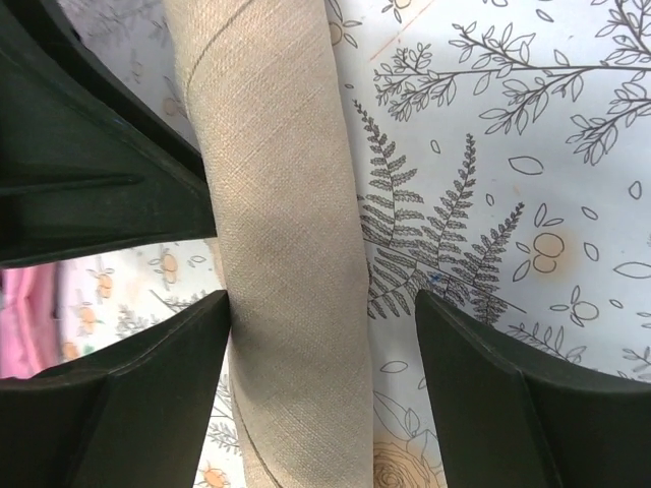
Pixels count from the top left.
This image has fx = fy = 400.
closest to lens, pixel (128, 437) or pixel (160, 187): pixel (128, 437)
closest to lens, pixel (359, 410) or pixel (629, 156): pixel (629, 156)
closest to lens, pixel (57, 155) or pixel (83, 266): pixel (57, 155)
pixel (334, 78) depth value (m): 0.134
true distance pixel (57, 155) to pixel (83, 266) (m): 0.151
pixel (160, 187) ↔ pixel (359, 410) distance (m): 0.109
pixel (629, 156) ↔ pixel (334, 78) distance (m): 0.092
